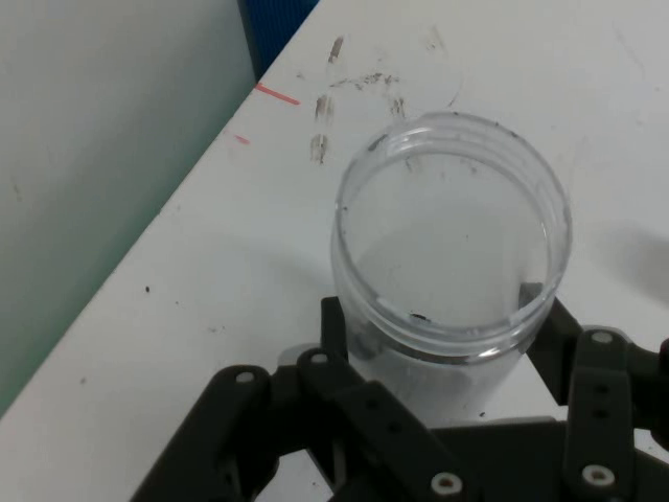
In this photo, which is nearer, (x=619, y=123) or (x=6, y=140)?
(x=619, y=123)

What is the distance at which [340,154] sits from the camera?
0.385 meters

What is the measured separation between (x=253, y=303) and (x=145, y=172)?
0.914 feet

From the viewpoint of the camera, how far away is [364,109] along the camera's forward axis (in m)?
0.399

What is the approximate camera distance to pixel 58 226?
50.2 centimetres

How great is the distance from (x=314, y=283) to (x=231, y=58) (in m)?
0.354

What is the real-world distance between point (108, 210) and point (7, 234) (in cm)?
9.8

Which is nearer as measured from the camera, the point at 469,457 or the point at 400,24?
the point at 469,457

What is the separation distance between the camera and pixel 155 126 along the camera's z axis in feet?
1.829

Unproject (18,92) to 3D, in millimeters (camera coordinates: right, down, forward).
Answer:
(-209, -104, 421)

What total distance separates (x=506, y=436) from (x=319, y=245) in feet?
0.811

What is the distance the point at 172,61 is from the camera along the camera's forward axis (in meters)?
0.544

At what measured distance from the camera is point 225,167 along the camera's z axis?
0.383m

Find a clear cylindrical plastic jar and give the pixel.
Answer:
(452, 245)

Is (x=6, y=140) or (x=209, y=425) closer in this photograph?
(x=209, y=425)

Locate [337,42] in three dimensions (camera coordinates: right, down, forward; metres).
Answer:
(0.001, -0.139, 0.425)

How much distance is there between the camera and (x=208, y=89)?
60.6 centimetres

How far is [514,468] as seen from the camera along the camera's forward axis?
10.8cm
